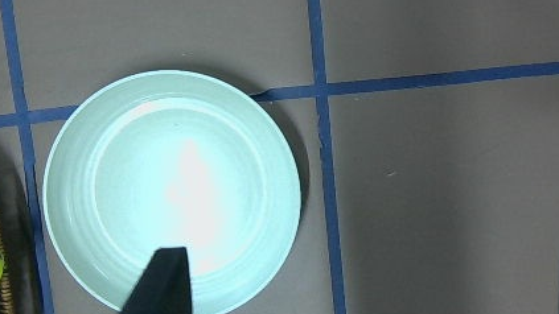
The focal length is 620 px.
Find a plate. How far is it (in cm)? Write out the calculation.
Position in the image: (168, 158)
Edge pixels: (45, 176), (298, 210)
Span in pixels = sqrt((298 - 45)**2 + (210 - 176)**2) = 255 px
Actual span ~ 19.4 cm
Distance from the camera = focal length * actual span / span in pixels = 620 * 19.4 / 255 = 47.2 cm
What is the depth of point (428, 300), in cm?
51.0
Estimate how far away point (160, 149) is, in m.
0.489
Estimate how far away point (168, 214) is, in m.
0.494
